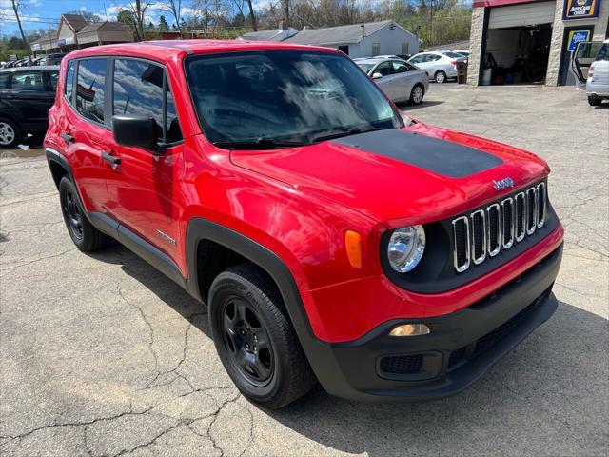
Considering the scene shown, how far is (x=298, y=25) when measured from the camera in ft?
234

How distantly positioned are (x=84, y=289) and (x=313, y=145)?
2624mm

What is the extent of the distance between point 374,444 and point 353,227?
1.18 metres

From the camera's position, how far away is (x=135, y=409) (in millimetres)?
2742

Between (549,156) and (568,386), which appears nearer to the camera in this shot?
(568,386)

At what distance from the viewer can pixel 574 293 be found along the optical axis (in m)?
3.77

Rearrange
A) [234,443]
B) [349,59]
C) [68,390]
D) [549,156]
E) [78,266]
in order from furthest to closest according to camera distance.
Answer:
[549,156]
[78,266]
[349,59]
[68,390]
[234,443]

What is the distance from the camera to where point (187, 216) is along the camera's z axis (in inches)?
109

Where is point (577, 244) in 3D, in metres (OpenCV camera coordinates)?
(2.62, 0.15, 4.66)

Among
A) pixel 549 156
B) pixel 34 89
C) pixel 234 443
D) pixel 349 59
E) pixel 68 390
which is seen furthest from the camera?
pixel 34 89

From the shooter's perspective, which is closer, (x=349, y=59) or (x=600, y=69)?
(x=349, y=59)

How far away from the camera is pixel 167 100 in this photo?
3.01 m

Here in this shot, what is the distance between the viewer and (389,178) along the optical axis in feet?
7.41

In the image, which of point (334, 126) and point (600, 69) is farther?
point (600, 69)

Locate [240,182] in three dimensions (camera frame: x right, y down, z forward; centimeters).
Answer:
(-32, -23, 242)

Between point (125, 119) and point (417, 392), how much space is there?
2118 mm

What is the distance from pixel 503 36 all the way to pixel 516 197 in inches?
977

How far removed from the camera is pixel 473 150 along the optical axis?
2.74 meters

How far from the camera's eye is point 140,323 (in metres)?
3.64

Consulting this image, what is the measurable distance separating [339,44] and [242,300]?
43.8m

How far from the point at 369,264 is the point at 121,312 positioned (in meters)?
2.54

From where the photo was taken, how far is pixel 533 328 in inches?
103

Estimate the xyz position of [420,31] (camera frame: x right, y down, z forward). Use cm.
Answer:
(1471, -2501, 6178)
